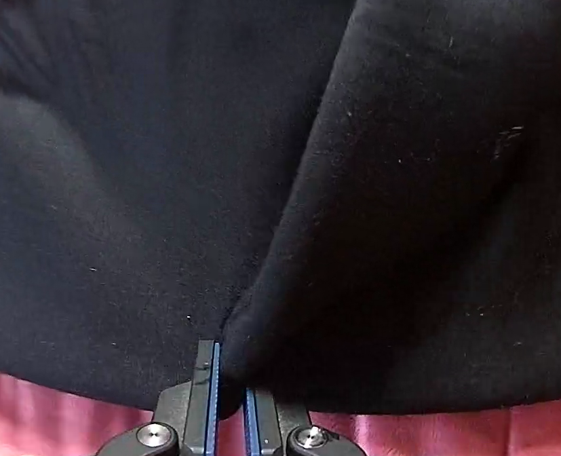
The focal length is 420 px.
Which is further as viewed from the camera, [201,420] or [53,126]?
[53,126]

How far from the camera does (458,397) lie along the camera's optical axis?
94mm

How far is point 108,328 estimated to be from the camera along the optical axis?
0.407ft

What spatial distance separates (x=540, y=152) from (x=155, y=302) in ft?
0.411

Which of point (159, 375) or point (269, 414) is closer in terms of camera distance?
point (269, 414)

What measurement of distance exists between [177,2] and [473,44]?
113 mm

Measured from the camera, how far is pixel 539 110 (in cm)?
9.7

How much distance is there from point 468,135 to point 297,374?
0.075m

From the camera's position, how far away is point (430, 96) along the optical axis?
90mm

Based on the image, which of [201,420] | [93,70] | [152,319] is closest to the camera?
[201,420]

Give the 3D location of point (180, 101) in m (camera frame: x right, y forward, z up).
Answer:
(-0.034, 0.139, 0.045)

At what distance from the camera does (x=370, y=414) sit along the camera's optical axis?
0.100m

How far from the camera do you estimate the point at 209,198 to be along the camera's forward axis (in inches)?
5.09

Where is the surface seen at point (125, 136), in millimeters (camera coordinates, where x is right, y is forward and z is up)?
(-56, 142, 34)

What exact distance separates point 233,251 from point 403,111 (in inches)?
2.52

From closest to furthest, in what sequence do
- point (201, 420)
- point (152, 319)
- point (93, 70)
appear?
point (201, 420) < point (152, 319) < point (93, 70)

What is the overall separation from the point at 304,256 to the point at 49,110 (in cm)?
13.4

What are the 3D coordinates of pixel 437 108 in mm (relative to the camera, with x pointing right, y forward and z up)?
(38, 92, 28)

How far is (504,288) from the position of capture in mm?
99

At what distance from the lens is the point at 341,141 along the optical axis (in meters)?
0.090

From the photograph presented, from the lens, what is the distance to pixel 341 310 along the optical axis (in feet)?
0.354

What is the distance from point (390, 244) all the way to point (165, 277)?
6.9cm

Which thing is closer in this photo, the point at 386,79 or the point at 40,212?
the point at 386,79
